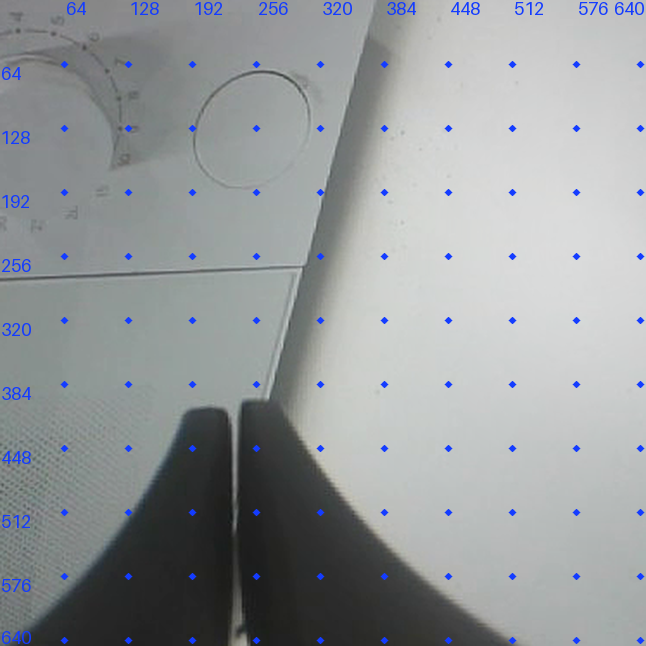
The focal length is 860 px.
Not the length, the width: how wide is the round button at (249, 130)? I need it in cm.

3.4 cm.

